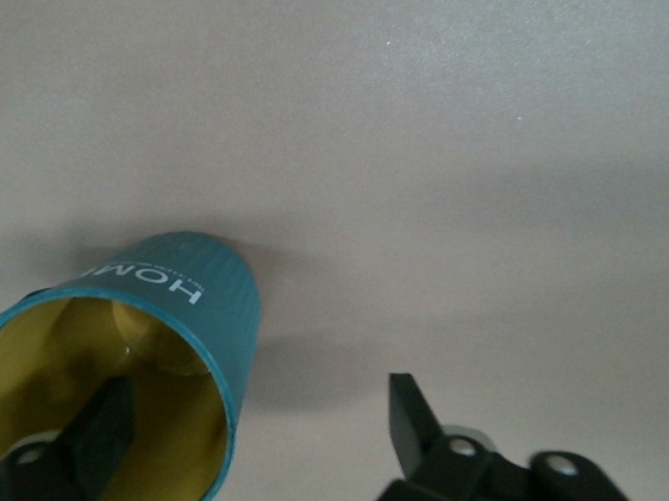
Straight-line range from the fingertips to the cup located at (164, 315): 0.05m.
